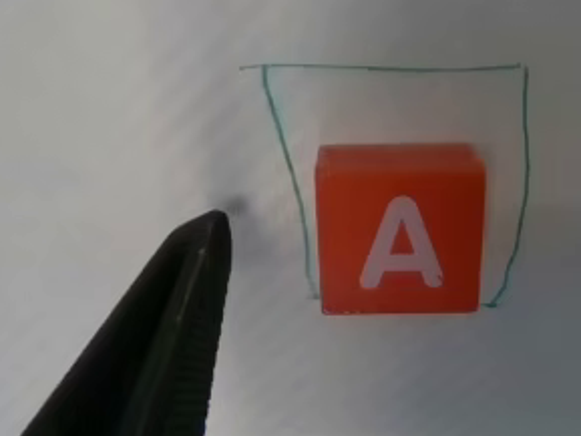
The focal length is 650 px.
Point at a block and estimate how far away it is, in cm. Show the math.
Location: (401, 230)
Opposite edges: (318, 228), (483, 228)
Span in the image = 483 - 318 = 165 px
True span: about 2.9 cm
Depth = focal length * true span / span in the image = 650 * 2.9 / 165 = 11.4 cm
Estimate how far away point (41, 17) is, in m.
0.115
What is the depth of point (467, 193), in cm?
11.2
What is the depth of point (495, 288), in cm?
13.7
